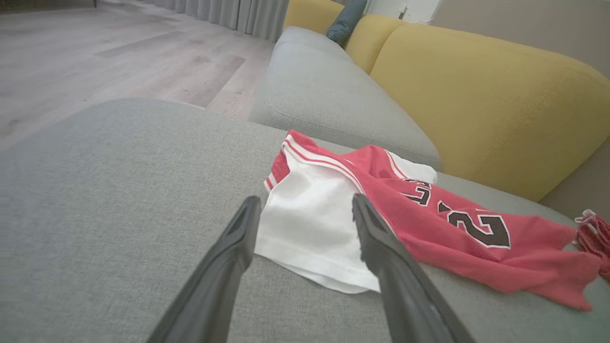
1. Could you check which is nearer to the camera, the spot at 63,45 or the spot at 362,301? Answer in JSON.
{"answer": "spot at 362,301"}
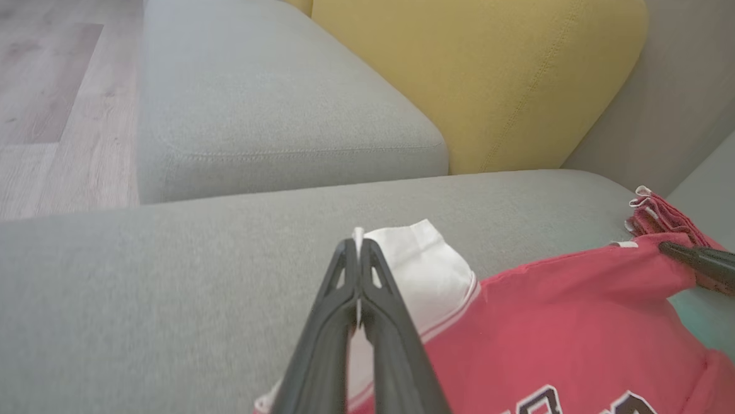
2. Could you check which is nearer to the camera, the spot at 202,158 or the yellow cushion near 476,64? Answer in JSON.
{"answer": "spot at 202,158"}
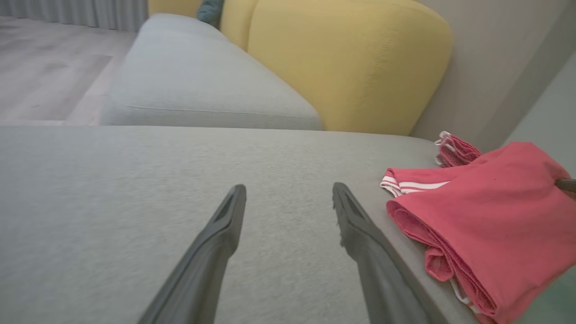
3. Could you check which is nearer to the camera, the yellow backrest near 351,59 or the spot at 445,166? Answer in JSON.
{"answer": "spot at 445,166"}
